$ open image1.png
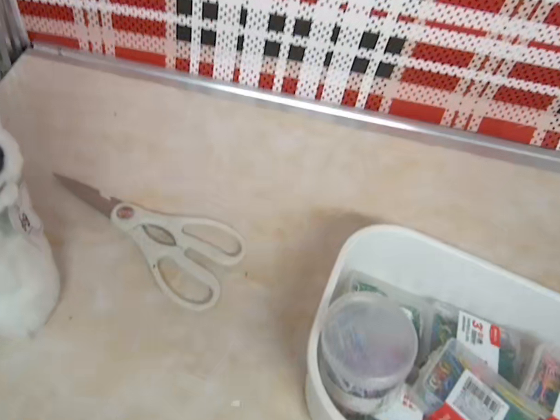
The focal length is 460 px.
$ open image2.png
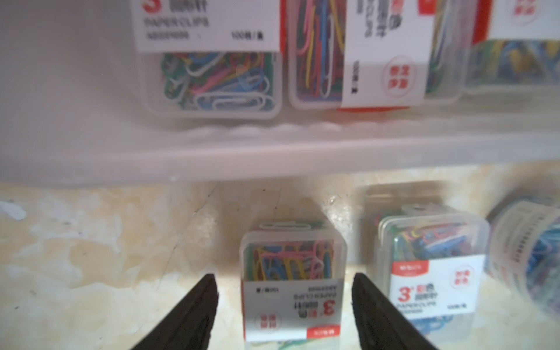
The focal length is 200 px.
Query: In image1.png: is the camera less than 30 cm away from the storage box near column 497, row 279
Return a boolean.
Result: False
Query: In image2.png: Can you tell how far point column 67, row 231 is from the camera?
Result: Point column 67, row 231 appears at a camera distance of 10.4 cm.
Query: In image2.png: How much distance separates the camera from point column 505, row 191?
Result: Point column 505, row 191 is at a depth of 11.8 cm.
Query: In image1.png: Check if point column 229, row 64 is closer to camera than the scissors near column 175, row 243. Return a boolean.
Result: False
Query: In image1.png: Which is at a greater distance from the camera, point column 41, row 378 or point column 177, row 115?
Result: Between point column 41, row 378 and point column 177, row 115, the object deeper in the scene is point column 177, row 115.
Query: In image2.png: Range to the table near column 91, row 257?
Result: Judging by eye, the table near column 91, row 257 is 10.8 cm from the camera.
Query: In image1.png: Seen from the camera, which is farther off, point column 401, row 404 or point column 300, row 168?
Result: Between point column 401, row 404 and point column 300, row 168, the one lying at greater depth is point column 300, row 168.
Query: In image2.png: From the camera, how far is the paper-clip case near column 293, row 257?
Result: Along the camera's viewing axis, the paper-clip case near column 293, row 257 is 9.5 cm out.
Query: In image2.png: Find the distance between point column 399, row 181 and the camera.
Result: Relative to the camera, point column 399, row 181 sits at a depth of 11.2 cm.
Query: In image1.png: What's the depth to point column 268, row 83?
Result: Seen from the camera, point column 268, row 83 lies at a depth of 59.5 cm.
